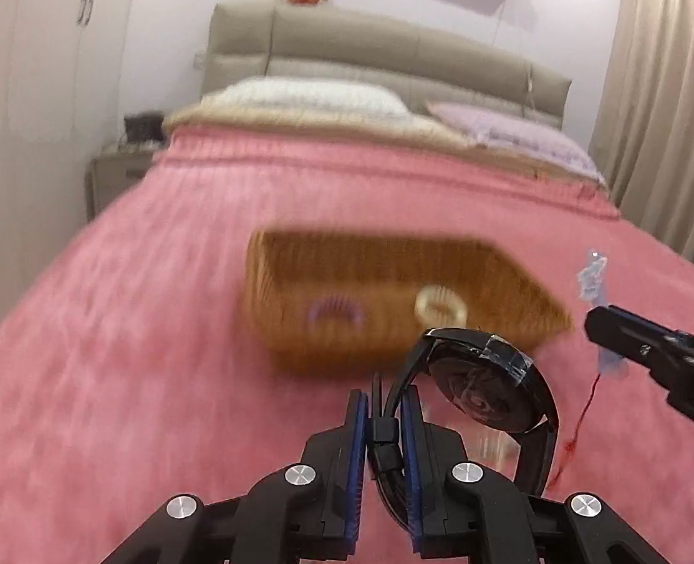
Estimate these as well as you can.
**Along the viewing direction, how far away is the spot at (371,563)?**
6.5 inches

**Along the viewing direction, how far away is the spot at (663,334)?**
4.7 inches

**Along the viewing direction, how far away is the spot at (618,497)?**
7.9 inches

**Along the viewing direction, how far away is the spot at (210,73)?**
57.9 inches

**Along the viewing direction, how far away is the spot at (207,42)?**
61.2 inches

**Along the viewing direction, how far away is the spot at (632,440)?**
10.0 inches

